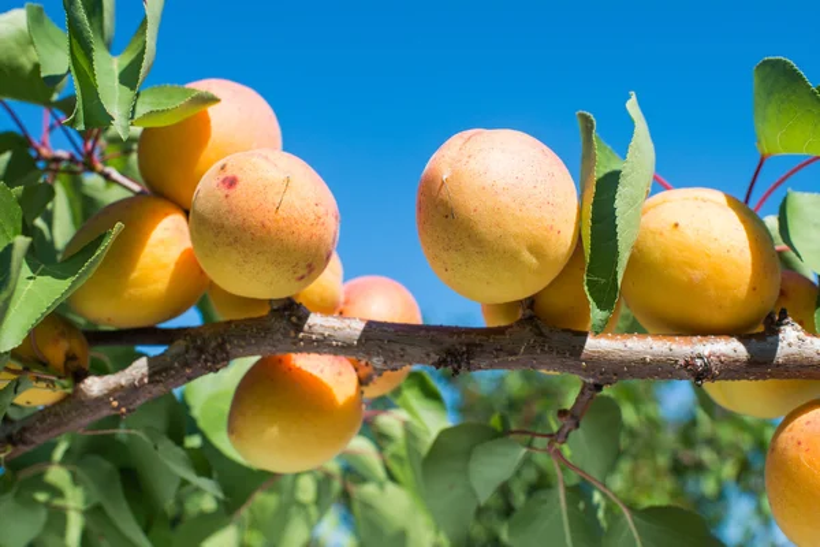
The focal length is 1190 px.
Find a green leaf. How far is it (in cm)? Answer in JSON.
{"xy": [611, 208], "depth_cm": 31.2}
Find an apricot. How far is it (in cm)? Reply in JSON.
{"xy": [496, 215], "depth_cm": 32.1}
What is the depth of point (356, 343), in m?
0.342
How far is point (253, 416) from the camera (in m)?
0.378
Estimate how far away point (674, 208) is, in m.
0.343
